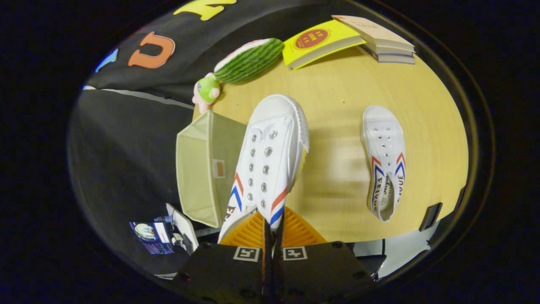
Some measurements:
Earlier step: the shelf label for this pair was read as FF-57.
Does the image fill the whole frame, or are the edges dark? The edges are dark, with the scene showing inside a rounded, fisheye-like view.
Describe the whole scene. A gripper with orange fingers is at a light wooden table holding white shoes with red and blue stripes. A beige fabric box, a green striped item and some books are also around the table. Colourful letters can be seen on a dark surface beyond it.
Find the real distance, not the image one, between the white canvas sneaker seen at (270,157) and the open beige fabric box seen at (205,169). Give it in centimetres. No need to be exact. 39 centimeters
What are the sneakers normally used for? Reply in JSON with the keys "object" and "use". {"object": "sneakers", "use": "worn on the feet for walking or sport"}
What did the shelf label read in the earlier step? The shelf label read FF-57.
